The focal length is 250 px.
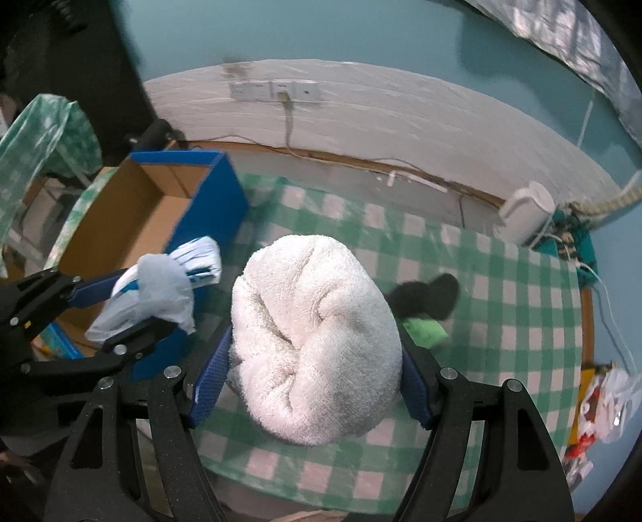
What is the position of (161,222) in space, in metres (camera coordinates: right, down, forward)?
(-0.264, -0.067, 0.379)

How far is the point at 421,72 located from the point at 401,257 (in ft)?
1.934

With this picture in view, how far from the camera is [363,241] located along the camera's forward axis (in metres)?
0.332

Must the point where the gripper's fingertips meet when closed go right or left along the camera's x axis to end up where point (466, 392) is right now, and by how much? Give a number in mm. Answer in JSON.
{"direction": "right", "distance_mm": 50}

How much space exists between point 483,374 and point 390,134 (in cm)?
76.5

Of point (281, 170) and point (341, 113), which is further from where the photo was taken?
point (281, 170)

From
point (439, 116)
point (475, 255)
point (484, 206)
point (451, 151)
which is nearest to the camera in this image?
point (475, 255)

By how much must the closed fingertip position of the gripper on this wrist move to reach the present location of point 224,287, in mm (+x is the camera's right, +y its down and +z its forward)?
(-113, -1, 178)

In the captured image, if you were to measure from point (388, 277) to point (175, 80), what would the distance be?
1.094m

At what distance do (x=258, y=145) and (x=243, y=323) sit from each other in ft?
3.397

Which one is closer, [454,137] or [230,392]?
[230,392]

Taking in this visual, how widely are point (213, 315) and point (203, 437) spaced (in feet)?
0.517

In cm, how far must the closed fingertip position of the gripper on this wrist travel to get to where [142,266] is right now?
11.4

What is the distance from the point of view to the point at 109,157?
0.763 metres

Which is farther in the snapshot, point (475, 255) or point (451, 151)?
point (451, 151)

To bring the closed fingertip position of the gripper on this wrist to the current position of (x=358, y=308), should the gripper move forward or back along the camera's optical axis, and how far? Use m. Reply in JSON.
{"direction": "back", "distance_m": 0.045}

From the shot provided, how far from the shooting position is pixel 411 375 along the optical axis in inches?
3.08

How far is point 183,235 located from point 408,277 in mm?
281

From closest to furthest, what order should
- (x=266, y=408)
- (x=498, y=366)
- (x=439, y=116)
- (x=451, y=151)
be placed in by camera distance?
1. (x=266, y=408)
2. (x=498, y=366)
3. (x=439, y=116)
4. (x=451, y=151)

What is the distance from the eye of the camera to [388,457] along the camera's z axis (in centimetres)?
20.7

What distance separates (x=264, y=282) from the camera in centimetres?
10.0

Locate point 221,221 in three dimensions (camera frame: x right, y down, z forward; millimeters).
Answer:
(-116, -50, 305)

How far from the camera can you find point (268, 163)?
95.8 cm

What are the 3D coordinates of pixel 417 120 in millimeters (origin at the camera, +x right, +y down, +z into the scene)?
(344, -448, 650)

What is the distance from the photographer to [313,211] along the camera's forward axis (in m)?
0.346

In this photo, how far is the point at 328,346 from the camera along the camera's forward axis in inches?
3.08

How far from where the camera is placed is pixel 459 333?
27.8cm
